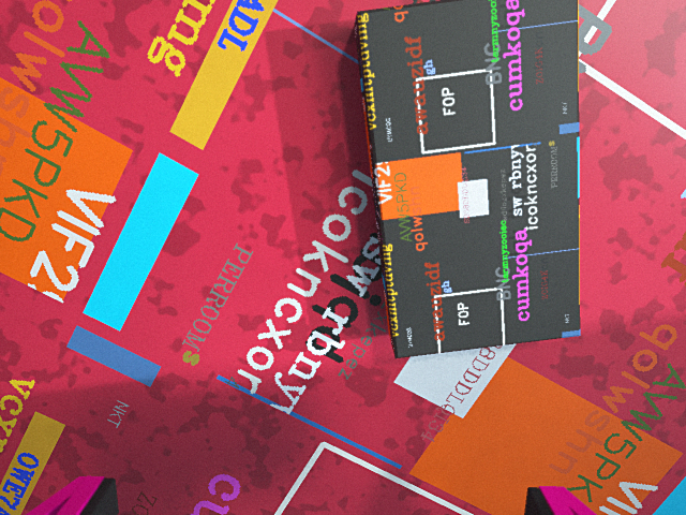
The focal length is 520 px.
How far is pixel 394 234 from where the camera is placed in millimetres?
140

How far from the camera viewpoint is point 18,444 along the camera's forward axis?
17.8 centimetres

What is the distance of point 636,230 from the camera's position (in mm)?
162

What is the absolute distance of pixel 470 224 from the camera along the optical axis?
0.457ft

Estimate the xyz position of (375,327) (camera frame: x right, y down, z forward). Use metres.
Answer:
(0.011, 0.023, 0.169)

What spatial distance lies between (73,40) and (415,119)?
97mm

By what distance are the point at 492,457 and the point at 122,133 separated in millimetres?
160

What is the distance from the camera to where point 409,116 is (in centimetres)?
13.2

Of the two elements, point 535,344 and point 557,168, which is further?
point 535,344

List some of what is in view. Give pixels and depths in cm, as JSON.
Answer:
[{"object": "box", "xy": [474, 170], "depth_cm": 13.5}]

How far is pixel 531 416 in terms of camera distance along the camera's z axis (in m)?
0.179

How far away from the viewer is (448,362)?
0.566 feet

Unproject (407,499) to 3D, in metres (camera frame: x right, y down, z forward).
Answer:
(0.023, 0.086, 0.187)

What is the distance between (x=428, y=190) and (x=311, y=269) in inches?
1.84

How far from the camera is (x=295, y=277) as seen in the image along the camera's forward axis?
164 mm

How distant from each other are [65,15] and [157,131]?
0.038 m

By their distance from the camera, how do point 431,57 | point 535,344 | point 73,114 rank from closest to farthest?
point 431,57 → point 73,114 → point 535,344

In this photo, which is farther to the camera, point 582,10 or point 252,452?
point 252,452
